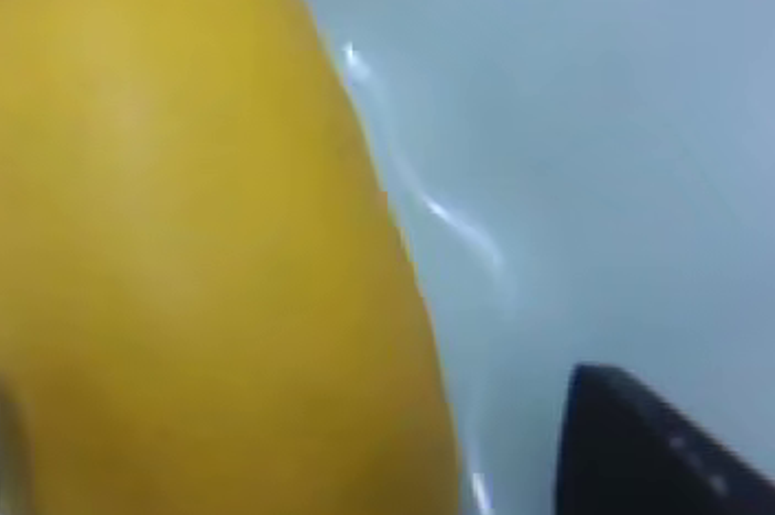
Robot self-check: advance 3 inches in gripper direction; still short of the pale green wavy plate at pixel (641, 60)?

no

How big is the sideways gap from the hand to the pale green wavy plate, and which way? Use inches.

2.1 inches right or so.

How much space is there between your fingertips and the yellow mango? Use inches.

I'd put it at 0.9 inches.

up or down, end-effector frame, gripper line to the pale green wavy plate, how far
Use inches.

Go 1.2 inches up.

